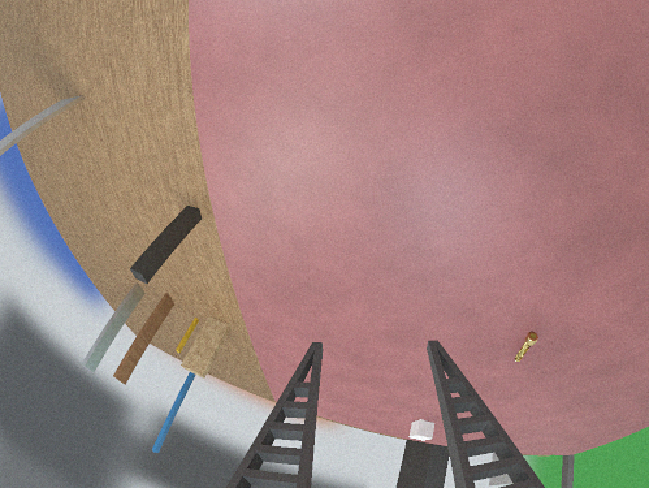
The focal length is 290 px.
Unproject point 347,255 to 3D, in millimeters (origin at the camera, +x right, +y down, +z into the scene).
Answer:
(19, 10, 238)

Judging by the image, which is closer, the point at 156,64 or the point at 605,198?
the point at 605,198

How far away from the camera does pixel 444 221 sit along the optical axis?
0.608 feet

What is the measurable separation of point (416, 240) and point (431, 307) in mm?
81

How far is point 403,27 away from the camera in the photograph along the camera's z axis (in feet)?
0.38

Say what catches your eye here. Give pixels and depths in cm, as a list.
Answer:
- block (422, 430): 46.6 cm
- bolt (529, 340): 21.6 cm

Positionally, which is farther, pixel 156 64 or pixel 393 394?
pixel 156 64

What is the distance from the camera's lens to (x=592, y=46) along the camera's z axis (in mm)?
76

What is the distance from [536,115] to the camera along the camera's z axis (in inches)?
4.60

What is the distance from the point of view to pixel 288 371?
485 millimetres

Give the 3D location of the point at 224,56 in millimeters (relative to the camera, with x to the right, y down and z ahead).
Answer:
(-67, -121, 154)

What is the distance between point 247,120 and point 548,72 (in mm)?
184

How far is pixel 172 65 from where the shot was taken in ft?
3.35

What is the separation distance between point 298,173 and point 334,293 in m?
0.13

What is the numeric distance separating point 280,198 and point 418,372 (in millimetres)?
285

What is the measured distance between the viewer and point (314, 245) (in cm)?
24.3

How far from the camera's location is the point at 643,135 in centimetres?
8.6

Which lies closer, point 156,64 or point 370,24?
point 370,24
